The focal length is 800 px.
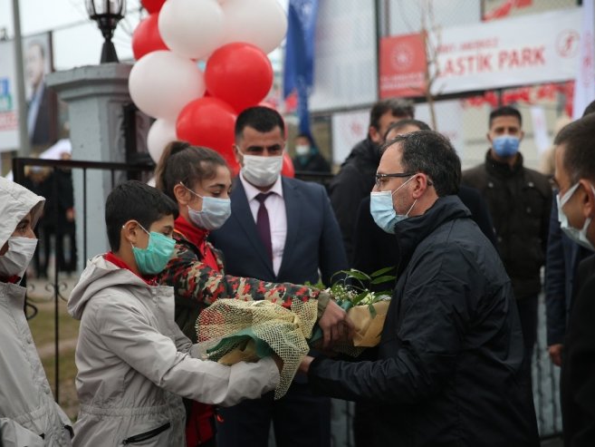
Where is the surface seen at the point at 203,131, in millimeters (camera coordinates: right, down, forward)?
(-598, -586, 5101)

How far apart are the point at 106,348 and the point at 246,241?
132 centimetres

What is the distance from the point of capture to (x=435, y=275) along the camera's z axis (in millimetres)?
2695

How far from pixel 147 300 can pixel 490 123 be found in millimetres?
3829

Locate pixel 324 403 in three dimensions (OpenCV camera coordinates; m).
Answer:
(0.14, 0.91, 4.08)

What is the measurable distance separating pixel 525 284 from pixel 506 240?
33cm

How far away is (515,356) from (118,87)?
12.1 feet

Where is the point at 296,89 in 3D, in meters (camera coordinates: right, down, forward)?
(-0.01, -1.86, 11.19)

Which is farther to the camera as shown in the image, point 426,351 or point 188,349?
point 188,349

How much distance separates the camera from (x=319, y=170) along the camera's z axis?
994 centimetres

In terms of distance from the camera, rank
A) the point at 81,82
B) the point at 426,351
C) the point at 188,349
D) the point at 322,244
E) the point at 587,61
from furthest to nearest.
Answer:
1. the point at 587,61
2. the point at 81,82
3. the point at 322,244
4. the point at 188,349
5. the point at 426,351

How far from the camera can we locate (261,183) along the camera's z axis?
432 centimetres

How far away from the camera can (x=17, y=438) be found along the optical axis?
2.60 meters

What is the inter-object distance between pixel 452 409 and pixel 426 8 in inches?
382

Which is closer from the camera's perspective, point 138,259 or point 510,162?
point 138,259

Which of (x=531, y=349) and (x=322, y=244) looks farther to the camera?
(x=531, y=349)

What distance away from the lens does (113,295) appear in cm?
296

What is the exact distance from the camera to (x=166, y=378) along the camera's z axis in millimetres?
2903

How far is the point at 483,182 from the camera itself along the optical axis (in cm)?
581

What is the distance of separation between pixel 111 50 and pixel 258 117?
1914 millimetres

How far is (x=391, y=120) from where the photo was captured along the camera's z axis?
5.32 m

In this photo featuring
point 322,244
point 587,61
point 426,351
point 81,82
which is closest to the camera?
point 426,351

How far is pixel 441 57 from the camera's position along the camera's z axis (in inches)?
462
